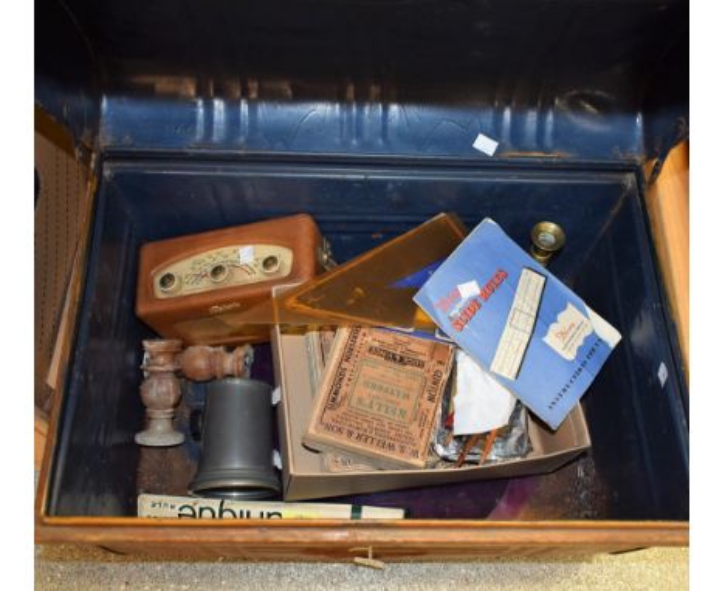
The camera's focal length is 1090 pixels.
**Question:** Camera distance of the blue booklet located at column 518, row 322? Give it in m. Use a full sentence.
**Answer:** The z-distance from the camera to the blue booklet located at column 518, row 322 is 1.145m.

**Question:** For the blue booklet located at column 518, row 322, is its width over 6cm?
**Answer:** yes

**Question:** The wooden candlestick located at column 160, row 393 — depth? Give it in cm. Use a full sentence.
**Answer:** From the viewpoint of this photo, the wooden candlestick located at column 160, row 393 is 119.0cm away.

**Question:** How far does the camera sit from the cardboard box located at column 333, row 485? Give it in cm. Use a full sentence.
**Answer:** The distance from the camera to the cardboard box located at column 333, row 485 is 112.9cm.

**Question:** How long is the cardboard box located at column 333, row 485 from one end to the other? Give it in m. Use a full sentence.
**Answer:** The longest side of the cardboard box located at column 333, row 485 is approximately 0.325m.

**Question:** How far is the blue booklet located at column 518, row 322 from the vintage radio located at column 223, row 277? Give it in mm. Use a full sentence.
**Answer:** From the blue booklet located at column 518, row 322 to the vintage radio located at column 223, row 277 it is 316mm.

